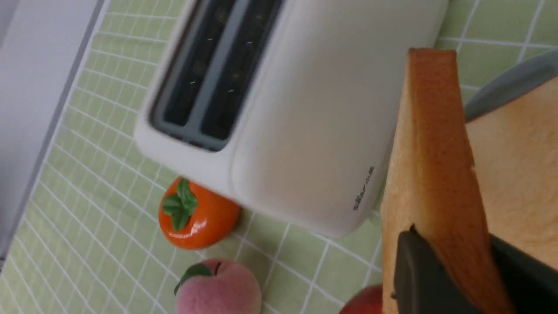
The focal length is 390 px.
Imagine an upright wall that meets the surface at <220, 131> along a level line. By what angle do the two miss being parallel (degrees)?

Around 68°.

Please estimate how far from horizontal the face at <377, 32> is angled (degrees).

Around 88°.

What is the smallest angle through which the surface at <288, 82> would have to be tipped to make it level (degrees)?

Around 72°.

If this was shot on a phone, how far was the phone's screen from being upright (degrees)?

Around 46°.

